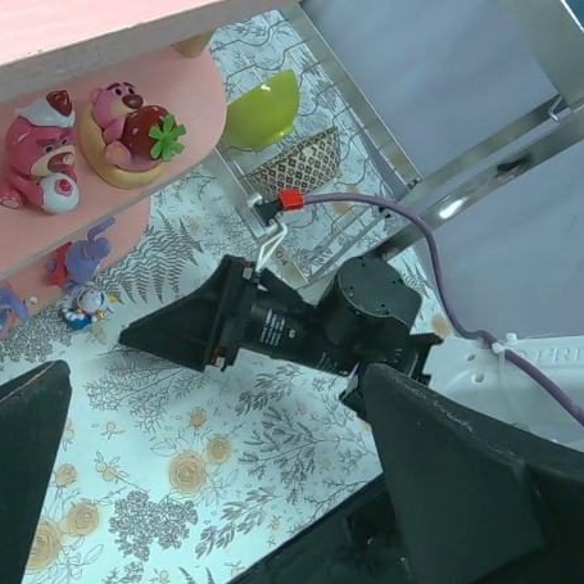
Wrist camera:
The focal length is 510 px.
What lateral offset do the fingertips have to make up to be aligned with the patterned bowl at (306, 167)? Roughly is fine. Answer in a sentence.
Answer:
The TCP must translate sideways to align with the patterned bowl at (306, 167), by 4 in to the right.
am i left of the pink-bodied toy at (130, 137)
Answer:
nope
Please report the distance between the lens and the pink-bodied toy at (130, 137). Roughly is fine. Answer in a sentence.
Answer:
Measured from the camera, the pink-bodied toy at (130, 137) is 11 in away.
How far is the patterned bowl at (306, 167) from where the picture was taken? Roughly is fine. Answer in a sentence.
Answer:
Seen from the camera, the patterned bowl at (306, 167) lies at a depth of 21 in.
